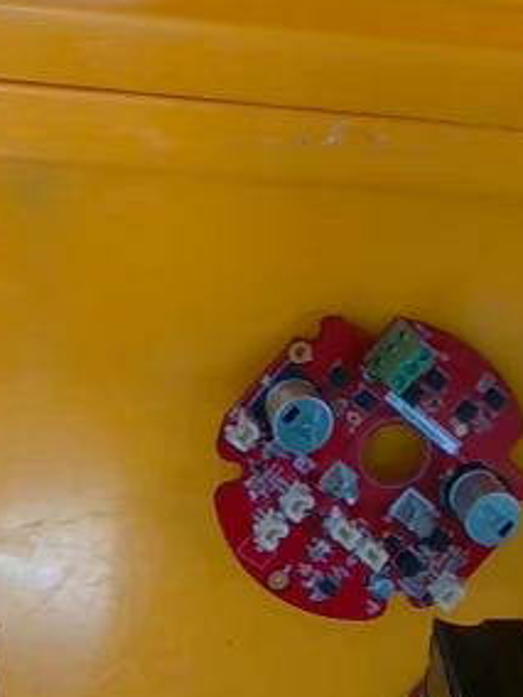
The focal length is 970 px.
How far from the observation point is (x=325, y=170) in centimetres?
19.0

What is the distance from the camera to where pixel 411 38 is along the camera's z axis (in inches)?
7.39

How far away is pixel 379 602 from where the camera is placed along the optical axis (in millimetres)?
301

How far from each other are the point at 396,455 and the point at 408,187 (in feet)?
0.38

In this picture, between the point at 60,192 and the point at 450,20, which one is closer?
the point at 450,20

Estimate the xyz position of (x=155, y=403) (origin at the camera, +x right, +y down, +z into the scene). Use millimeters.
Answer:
(-31, 15, 284)

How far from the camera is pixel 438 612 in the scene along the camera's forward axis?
0.32 m

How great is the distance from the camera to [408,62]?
7.17 inches

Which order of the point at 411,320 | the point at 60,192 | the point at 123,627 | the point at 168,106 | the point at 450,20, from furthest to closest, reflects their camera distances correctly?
the point at 123,627 > the point at 411,320 > the point at 60,192 > the point at 450,20 > the point at 168,106

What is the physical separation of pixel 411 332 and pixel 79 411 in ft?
0.32

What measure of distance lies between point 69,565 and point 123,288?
9.3 centimetres

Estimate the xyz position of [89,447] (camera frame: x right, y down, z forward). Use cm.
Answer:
(-5.1, 2.8, 28.9)

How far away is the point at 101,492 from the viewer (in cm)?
29.6

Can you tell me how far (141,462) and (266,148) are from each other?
0.433 ft

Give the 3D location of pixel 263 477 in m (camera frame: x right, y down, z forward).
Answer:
(0.000, 0.035, 0.281)

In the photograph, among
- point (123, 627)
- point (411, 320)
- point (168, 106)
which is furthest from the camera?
point (123, 627)

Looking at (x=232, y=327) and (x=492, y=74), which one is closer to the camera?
(x=492, y=74)

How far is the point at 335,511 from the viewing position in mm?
286

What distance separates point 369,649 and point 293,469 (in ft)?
0.26

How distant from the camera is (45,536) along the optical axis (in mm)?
301

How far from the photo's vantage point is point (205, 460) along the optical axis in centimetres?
29.3

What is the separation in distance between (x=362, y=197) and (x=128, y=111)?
94mm

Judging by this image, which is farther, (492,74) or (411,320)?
(411,320)
